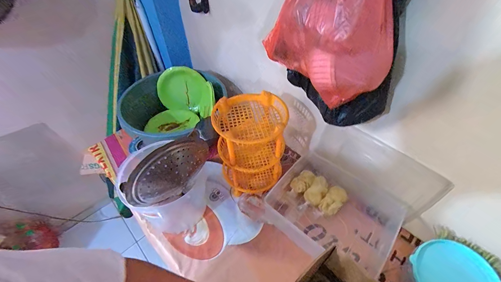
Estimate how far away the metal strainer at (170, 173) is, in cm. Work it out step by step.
Edges: (128, 203), (205, 141)
Physical size ≈ 24.1 cm
Apparent size = √((205 − 128)² + (203 − 141)²) = 99 px
Focal length ≈ 230 px
Distance = focal length × physical size / apparent size = 230 × 24.1 / 99 = 56.0 cm
